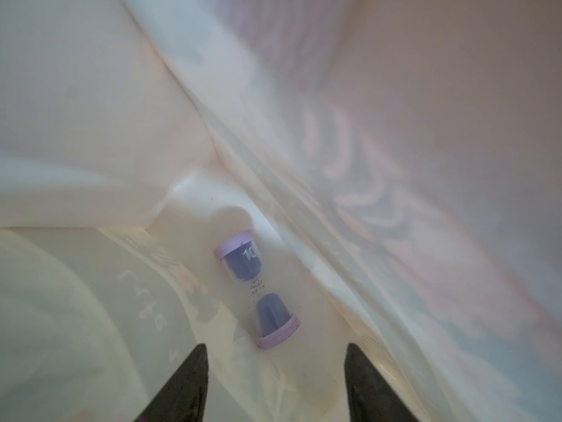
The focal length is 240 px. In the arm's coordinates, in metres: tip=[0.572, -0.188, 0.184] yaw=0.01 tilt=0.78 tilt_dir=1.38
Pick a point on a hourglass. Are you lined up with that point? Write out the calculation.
Hourglass: at (256, 289)
Going straight down, the gripper lands at: (249, 318)
Offset right in the picture ≈ 0.006 m
Offset up in the picture ≈ 0.027 m
Picture right, in the arm's axes = (cos(yaw), sin(yaw)) = (cos(0.01), sin(0.01)) = (1.000, 0.010)
Picture up, in the arm's axes = (-sin(yaw), cos(yaw)) = (-0.010, 1.000)
Move = offset right · picture right + offset up · picture up = 0.006 · (1.000, 0.010) + 0.027 · (-0.010, 1.000) = (0.006, 0.027) m
Goal = tip + move = (0.572, -0.188) + (0.006, 0.027) = (0.578, -0.161) m
Distance to move = √(0.006² + 0.027²) = 0.028 m
Lined up (within 0.02 m)? 0.028 ≥ 0.02, so no
